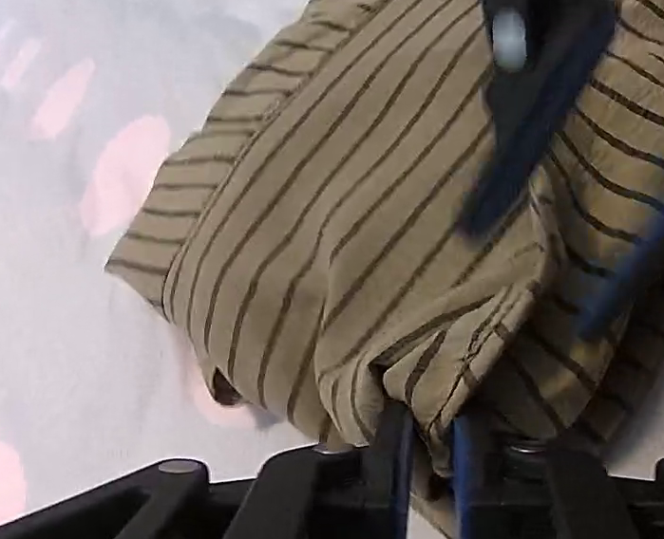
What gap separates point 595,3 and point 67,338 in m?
0.28

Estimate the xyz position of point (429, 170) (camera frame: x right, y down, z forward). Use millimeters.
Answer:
(28, -29, 205)

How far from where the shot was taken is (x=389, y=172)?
8.33 inches

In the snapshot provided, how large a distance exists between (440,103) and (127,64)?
294mm

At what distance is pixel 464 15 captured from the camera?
9.21 inches

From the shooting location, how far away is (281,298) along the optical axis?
0.687ft

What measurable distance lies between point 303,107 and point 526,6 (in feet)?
0.49

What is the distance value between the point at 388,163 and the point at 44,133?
1.084ft

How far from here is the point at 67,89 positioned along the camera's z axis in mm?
474

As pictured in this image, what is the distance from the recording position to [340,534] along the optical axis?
9.5 centimetres

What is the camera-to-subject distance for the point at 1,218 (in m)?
0.42

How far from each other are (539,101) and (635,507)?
0.225ft

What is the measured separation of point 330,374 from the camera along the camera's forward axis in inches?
7.53

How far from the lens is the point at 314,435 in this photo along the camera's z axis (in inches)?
8.06

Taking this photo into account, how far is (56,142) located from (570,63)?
1.303 feet

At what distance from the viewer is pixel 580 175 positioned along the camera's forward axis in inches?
7.23

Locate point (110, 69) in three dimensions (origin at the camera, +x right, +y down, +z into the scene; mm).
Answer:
(-154, -133, 453)

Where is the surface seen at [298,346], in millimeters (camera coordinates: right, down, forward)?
(-10, 22, 204)
